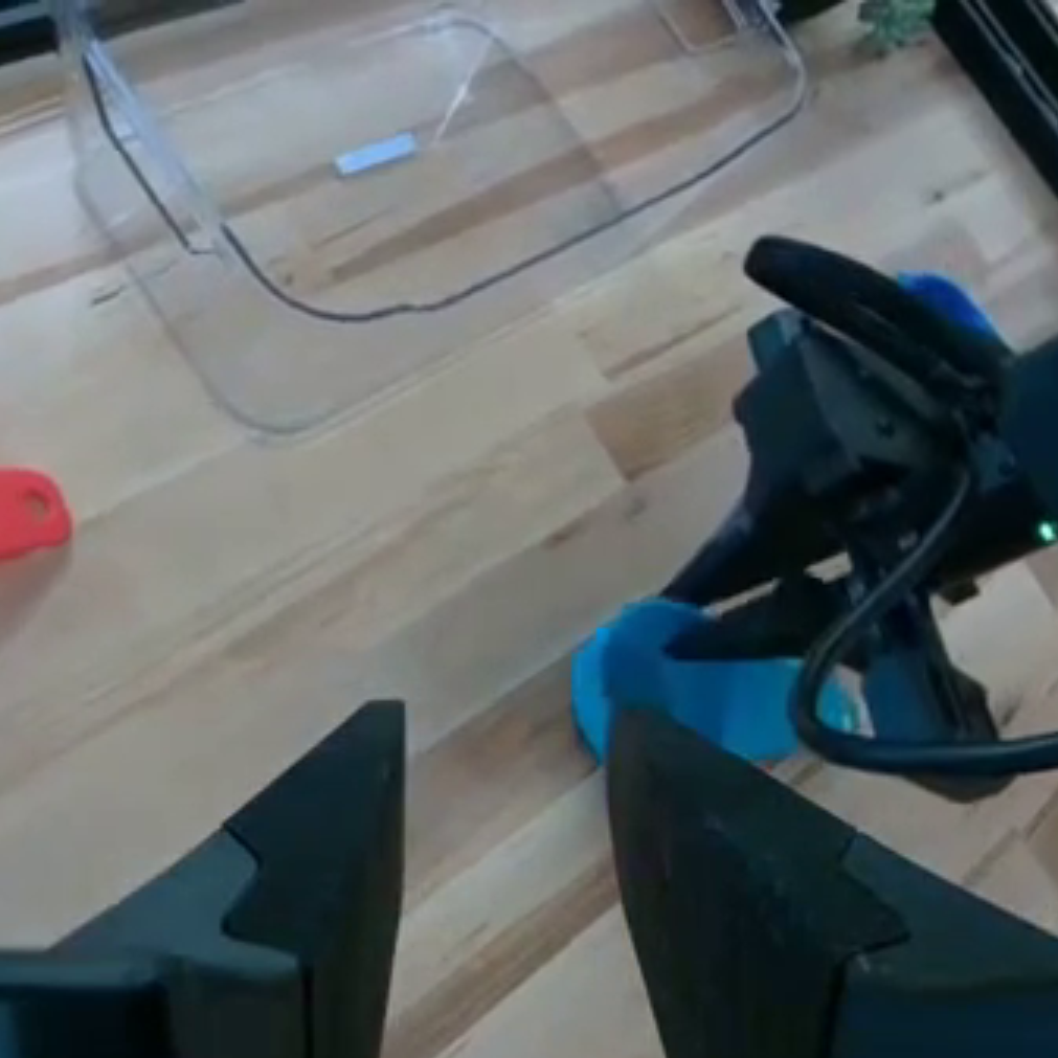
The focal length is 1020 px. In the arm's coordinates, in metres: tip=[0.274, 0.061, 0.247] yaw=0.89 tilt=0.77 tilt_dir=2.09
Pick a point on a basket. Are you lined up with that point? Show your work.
Basket: at (397, 189)
Going straight down, the gripper lands at: (209, 887)
Error right in the image ~ 0.059 m
Error up in the image ~ 0.295 m
Image right, in the arm's axes = (cos(yaw), sin(yaw)) = (cos(0.89), sin(0.89)) = (0.629, 0.777)
Image up, in the arm's axes = (-sin(yaw), cos(yaw)) = (-0.777, 0.629)
Move = error right * image right + error up * image up = 0.059 * (0.629, 0.777) + 0.295 * (-0.777, 0.629) = (-0.192, 0.231) m
Goal = tip + move = (0.274, 0.061) + (-0.192, 0.231) = (0.082, 0.292) m
Length of the move = sqrt((-0.192)**2 + 0.231**2) = 0.300 m
Lined up (within 0.02 m)? 0.300 >= 0.02, so no
